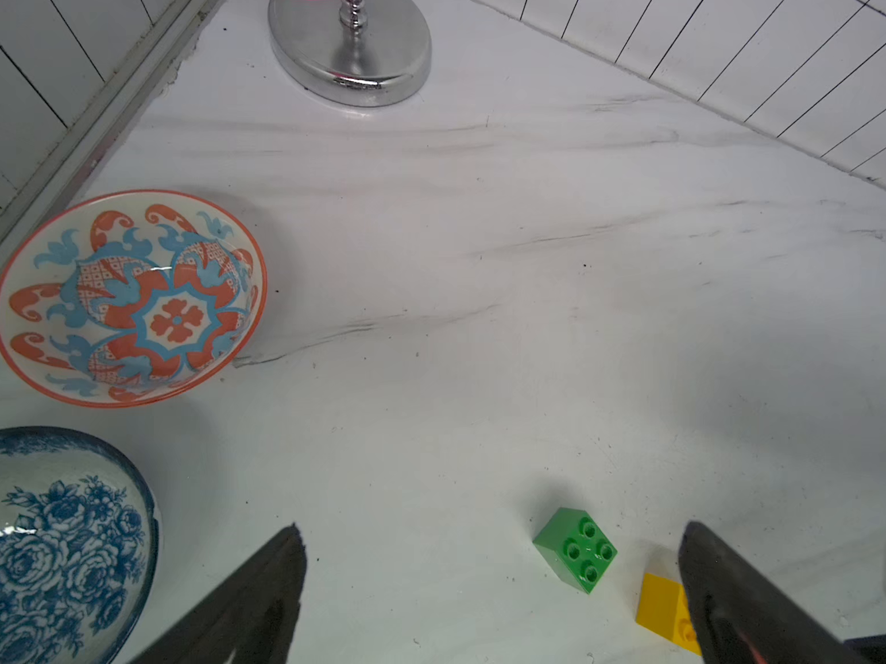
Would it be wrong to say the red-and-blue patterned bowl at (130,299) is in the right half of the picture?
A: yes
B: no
A
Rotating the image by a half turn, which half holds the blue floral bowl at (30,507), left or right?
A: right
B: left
A
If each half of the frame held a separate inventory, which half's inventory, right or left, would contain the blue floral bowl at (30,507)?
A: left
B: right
A
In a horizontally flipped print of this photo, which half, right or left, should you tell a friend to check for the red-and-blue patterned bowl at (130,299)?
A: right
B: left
A
